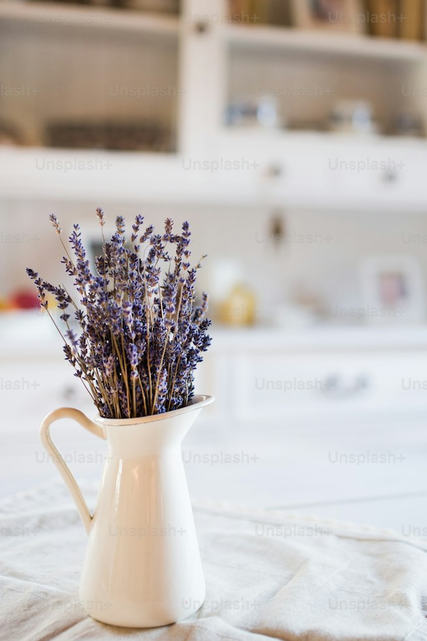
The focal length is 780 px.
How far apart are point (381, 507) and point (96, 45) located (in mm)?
1652

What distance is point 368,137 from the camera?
229cm

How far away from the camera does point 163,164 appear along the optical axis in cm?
208

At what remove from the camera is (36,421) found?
1915mm

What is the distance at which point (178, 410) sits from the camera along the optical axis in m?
0.66

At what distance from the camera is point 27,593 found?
71 centimetres

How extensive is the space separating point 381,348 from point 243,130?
72cm

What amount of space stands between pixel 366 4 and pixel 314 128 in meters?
0.47

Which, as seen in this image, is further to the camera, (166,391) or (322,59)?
(322,59)

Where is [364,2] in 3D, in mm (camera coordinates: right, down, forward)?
(477, -1008, 2379)

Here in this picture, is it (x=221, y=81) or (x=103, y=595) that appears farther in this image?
(x=221, y=81)

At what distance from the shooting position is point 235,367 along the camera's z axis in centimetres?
201

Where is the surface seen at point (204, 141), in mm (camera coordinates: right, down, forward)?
(-24, -490, 2098)

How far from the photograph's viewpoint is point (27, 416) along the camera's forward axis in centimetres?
189

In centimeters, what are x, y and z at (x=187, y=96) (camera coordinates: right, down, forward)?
(-7, -61, 208)

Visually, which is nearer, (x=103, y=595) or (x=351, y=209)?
(x=103, y=595)

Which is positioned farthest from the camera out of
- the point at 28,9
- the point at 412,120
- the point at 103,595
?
the point at 412,120

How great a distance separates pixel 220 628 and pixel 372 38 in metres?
2.08

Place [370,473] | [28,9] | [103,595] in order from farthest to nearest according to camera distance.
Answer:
1. [28,9]
2. [370,473]
3. [103,595]

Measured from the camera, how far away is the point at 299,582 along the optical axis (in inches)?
28.6

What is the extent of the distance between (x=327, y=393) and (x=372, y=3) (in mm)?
1235

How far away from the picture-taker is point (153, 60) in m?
2.12

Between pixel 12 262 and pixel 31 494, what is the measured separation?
1445mm
